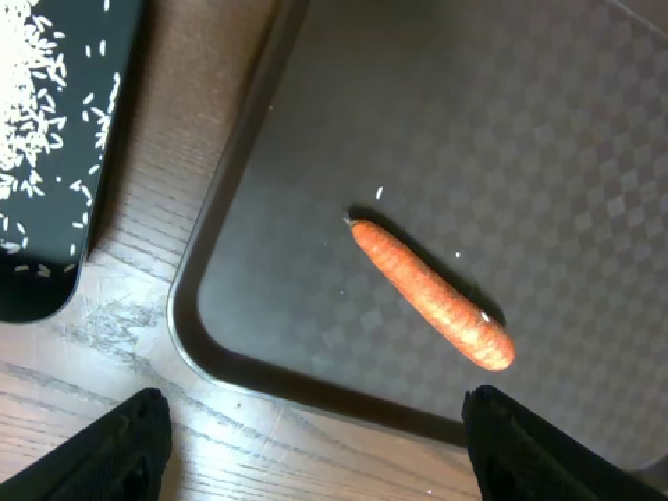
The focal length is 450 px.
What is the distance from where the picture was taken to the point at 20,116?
212 mm

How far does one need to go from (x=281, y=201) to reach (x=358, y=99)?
0.224 ft

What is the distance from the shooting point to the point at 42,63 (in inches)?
8.21

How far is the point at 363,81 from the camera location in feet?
0.79

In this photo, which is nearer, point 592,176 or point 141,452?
point 141,452

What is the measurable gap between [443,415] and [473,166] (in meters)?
0.16

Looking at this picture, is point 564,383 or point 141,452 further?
point 564,383

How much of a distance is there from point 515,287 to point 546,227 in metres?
0.04

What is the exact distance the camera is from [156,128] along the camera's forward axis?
22.7 cm

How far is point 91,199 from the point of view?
0.745 feet

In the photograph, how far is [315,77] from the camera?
0.24m

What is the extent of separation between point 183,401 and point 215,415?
2.1 centimetres

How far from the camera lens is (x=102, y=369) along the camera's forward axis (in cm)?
24.9

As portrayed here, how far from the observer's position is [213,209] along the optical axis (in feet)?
0.78

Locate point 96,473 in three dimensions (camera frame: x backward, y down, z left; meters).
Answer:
(-0.064, 0.033, 0.035)

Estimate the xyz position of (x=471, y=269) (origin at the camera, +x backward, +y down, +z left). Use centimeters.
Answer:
(-28.2, 1.2, -8.4)

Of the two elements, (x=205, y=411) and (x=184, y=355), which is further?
(x=205, y=411)
